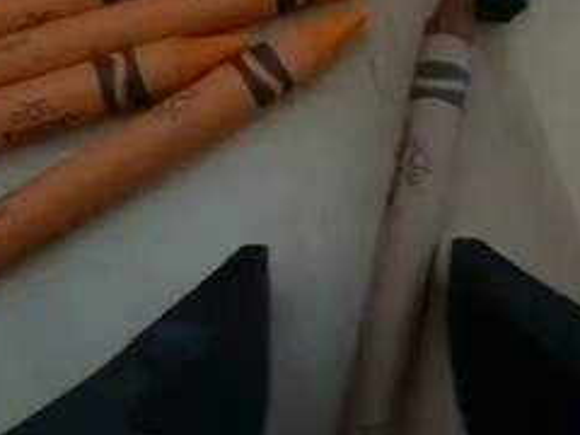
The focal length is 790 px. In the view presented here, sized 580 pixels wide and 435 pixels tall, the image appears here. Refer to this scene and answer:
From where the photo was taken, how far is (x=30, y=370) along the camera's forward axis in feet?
0.354

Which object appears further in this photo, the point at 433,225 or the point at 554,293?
the point at 433,225

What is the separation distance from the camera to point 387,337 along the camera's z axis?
0.356ft

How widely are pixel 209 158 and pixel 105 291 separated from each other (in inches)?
0.96

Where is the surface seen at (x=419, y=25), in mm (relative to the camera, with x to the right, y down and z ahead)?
(21, -31, 125)

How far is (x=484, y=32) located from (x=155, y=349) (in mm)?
79

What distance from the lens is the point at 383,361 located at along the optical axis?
10.7cm

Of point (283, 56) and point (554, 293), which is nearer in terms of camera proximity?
point (554, 293)

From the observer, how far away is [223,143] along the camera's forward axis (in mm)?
118

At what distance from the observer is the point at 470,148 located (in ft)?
0.388

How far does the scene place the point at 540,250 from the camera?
0.114 meters

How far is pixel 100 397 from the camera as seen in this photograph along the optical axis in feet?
0.215

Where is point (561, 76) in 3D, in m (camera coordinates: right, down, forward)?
(0.043, -0.022, 0.122)

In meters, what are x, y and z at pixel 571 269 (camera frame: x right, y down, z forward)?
(0.040, 0.007, 0.113)

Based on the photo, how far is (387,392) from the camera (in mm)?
106

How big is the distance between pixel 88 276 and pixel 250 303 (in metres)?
0.034

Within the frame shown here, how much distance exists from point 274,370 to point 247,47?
0.160 feet

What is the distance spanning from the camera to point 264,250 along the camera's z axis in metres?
0.104

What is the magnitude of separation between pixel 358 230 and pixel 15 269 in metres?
0.049

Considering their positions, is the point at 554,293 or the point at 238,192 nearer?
the point at 554,293
